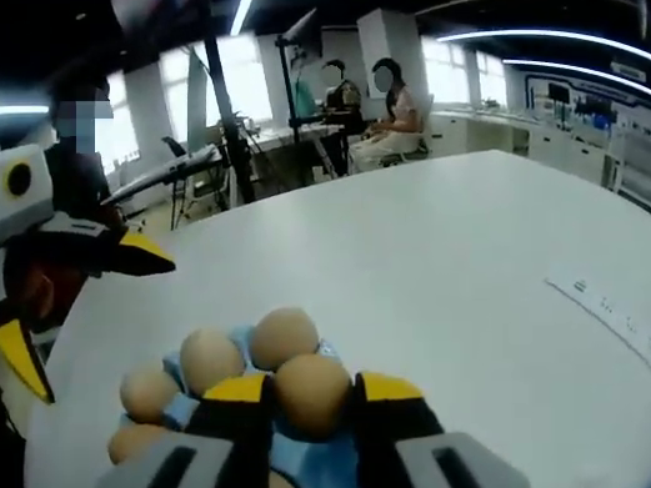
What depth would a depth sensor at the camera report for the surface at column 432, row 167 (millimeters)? roughly 572 mm
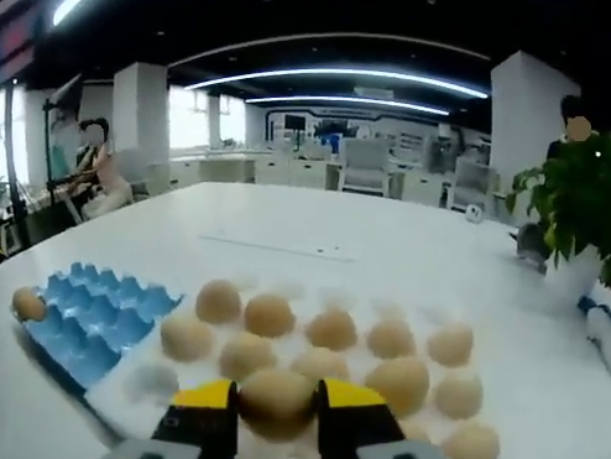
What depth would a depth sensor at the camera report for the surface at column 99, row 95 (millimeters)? roughly 3117 mm
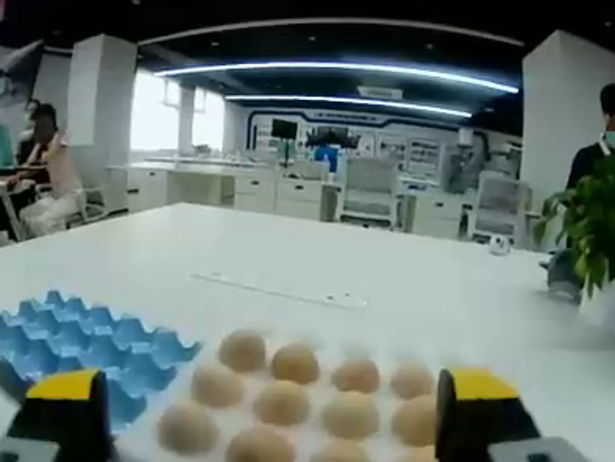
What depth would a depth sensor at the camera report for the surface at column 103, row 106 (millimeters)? roughly 3426 mm
